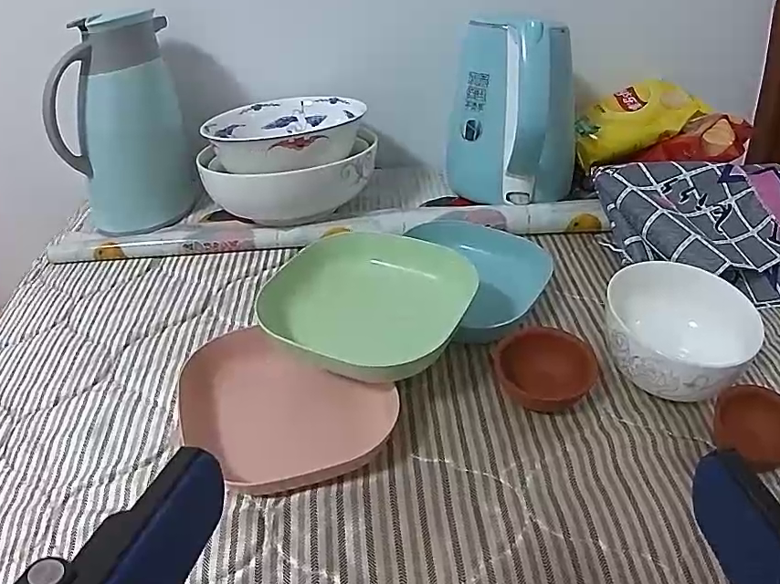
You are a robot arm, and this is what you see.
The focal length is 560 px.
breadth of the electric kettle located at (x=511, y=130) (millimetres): 128
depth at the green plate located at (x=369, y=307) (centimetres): 41.2
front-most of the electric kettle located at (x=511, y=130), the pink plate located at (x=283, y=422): pink plate
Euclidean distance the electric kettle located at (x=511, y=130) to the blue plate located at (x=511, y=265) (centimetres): 14.4
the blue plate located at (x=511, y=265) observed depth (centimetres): 50.4
